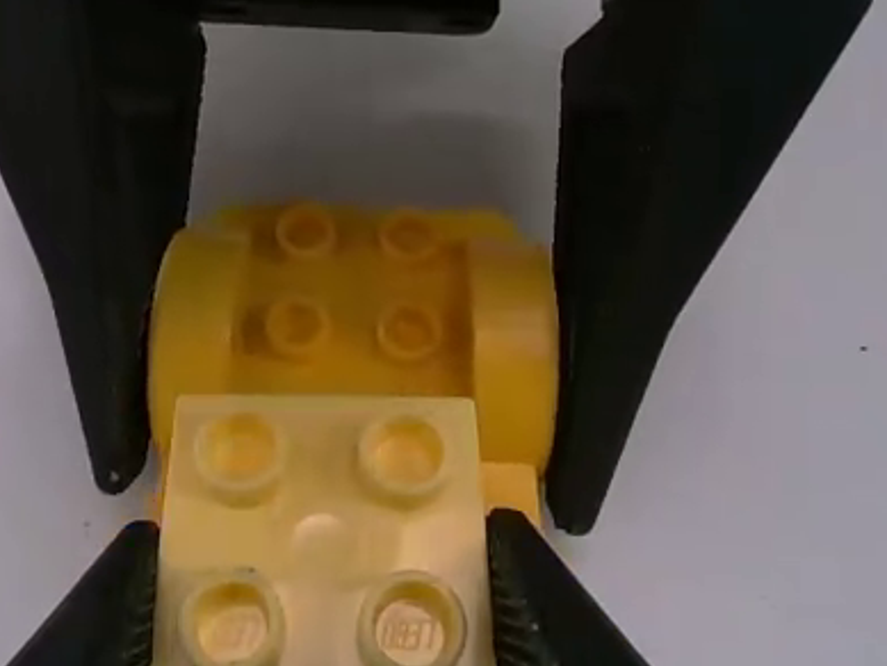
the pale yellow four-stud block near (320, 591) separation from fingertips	0.1 in
